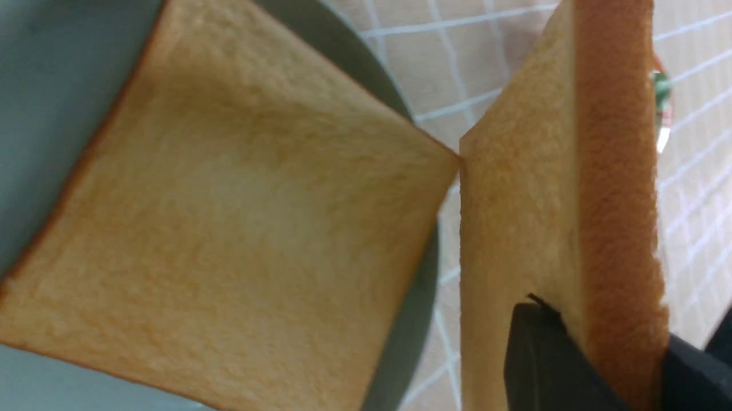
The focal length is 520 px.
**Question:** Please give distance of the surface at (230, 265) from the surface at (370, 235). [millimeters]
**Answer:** 55 mm.

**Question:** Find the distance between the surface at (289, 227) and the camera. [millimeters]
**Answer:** 175 mm.

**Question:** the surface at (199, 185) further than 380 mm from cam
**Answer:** Nope.

